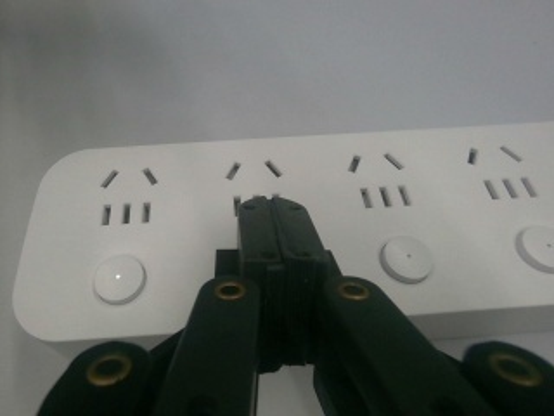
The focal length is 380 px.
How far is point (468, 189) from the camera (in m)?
0.125
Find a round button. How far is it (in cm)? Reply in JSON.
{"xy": [120, 278], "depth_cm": 10.8}
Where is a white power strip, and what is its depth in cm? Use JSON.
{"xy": [450, 210], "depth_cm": 12.1}
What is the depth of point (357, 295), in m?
0.069
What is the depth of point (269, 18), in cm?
23.2
